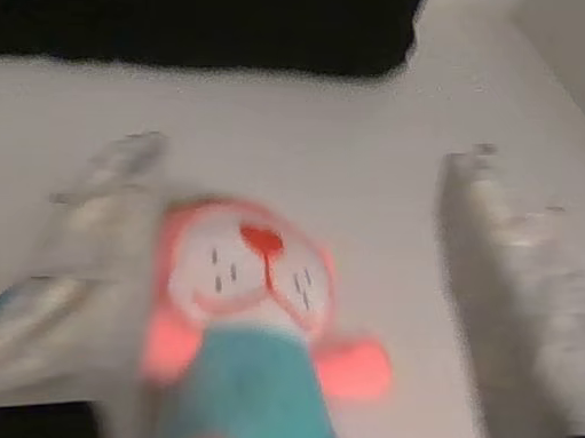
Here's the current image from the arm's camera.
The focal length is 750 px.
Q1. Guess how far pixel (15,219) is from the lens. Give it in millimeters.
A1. Approx. 427 mm

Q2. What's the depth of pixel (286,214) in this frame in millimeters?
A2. Approx. 508 mm

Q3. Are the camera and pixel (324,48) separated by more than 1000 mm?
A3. No

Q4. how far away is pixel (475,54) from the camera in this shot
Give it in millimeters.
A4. Approx. 765 mm

